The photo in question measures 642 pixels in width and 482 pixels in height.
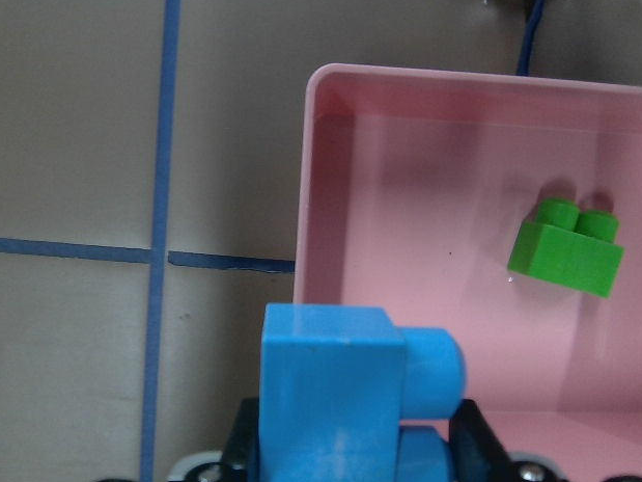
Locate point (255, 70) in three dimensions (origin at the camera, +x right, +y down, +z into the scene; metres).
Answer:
(-0.045, -0.118, 0.334)

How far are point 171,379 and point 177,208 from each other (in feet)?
0.42

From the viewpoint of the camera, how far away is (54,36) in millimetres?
322

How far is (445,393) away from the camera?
13.1 cm

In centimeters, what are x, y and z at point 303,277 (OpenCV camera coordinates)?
(-0.9, 2.0, 25.7)

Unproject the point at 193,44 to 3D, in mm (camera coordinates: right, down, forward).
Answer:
(-87, -133, 329)

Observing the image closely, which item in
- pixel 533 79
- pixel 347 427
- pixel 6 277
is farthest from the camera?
pixel 6 277

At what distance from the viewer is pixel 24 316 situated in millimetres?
345

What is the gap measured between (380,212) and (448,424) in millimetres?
207

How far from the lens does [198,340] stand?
1.170 feet

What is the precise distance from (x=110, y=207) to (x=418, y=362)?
27.8 centimetres

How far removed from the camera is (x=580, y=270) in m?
0.33

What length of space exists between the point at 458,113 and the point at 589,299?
0.18 m

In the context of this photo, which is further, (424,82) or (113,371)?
(113,371)

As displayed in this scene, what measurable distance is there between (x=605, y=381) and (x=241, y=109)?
35.1 centimetres

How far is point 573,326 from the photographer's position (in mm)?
372

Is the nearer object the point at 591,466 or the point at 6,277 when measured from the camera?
the point at 591,466

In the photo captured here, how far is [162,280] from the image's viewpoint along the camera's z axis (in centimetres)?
34.9

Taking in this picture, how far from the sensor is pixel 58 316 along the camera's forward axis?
1.138 feet

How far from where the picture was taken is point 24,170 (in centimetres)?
33.2

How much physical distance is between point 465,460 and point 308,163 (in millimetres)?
155

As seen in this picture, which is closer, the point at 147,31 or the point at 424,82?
the point at 424,82

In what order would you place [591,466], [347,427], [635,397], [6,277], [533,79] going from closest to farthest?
[347,427], [533,79], [591,466], [6,277], [635,397]
